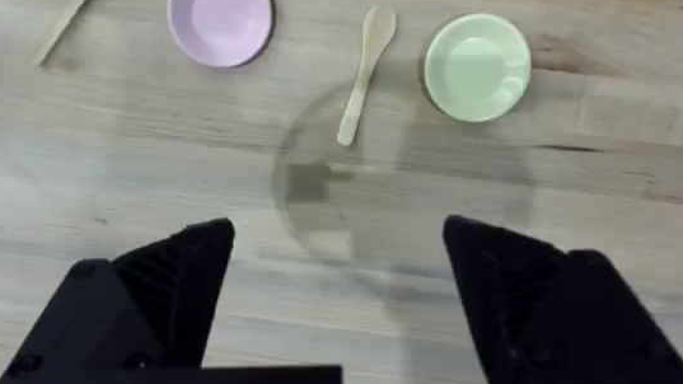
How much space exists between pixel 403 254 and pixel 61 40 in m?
0.325

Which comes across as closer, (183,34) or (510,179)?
(183,34)

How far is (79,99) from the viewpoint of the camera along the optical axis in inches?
14.68

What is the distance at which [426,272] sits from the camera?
39.3 centimetres

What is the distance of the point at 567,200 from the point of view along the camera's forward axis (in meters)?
0.379

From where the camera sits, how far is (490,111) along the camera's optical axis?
35.7 centimetres

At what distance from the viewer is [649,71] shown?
0.361m

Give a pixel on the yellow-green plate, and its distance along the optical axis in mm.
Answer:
[477,65], 356 mm

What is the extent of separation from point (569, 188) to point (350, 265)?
18.8 cm

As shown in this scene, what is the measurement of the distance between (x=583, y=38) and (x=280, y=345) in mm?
350

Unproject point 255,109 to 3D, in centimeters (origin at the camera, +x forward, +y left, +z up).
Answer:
(37.1, 6.9, 6.6)

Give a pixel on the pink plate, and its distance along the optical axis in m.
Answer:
[220, 15], 0.353 m

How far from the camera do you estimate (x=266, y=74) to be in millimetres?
366

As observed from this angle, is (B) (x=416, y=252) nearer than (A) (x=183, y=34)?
No

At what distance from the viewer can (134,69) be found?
1.206 ft

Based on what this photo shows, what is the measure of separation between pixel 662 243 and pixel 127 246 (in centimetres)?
44.5

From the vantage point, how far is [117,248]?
39.5cm

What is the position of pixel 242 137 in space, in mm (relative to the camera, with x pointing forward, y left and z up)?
(375, 80, 44)

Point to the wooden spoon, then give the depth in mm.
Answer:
(361, 69), 362 mm
